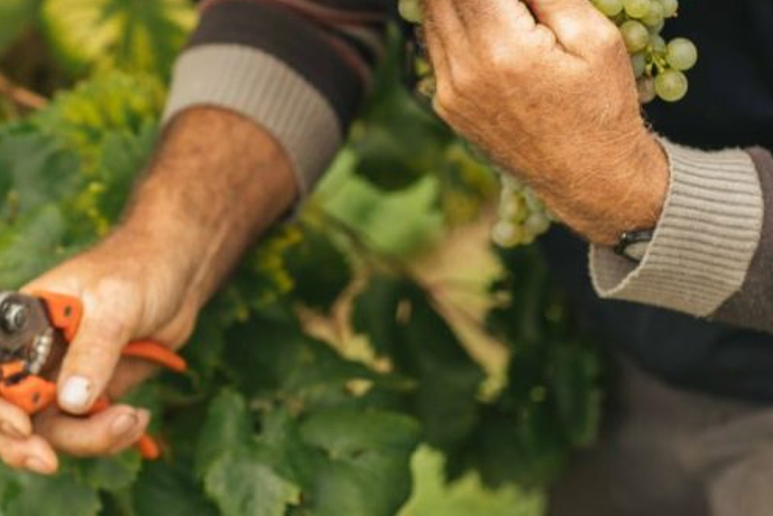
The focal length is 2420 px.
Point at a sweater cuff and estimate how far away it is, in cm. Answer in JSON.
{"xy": [259, 103], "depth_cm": 133.5}
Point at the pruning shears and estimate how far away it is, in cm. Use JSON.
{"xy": [27, 345], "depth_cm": 116.6}
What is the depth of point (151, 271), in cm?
123.6
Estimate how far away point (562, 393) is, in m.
1.48
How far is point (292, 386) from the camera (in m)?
1.32
